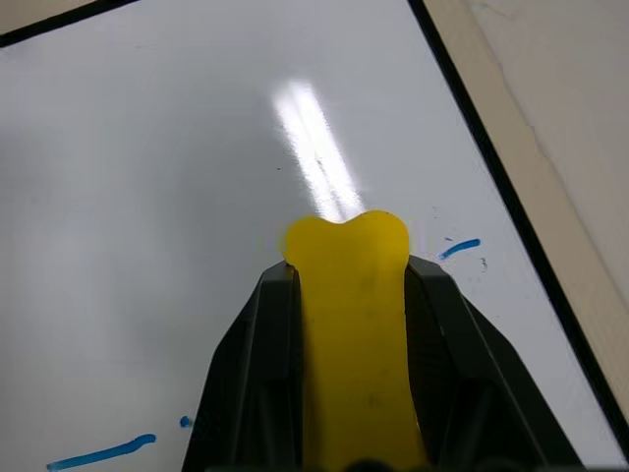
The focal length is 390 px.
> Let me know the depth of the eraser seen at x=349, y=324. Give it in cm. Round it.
Approximately 9 centimetres.
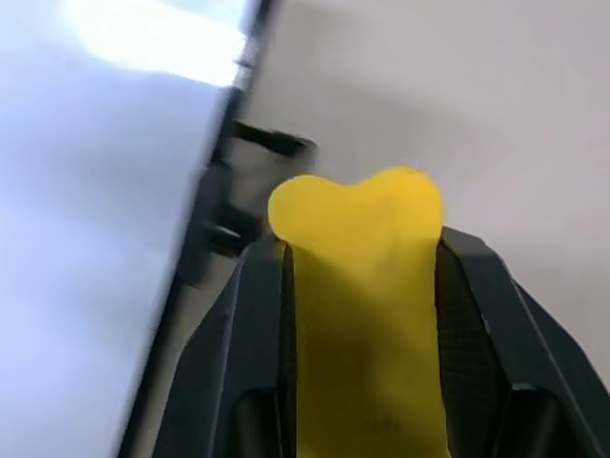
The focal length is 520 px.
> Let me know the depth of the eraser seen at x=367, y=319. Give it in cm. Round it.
Approximately 9 centimetres.
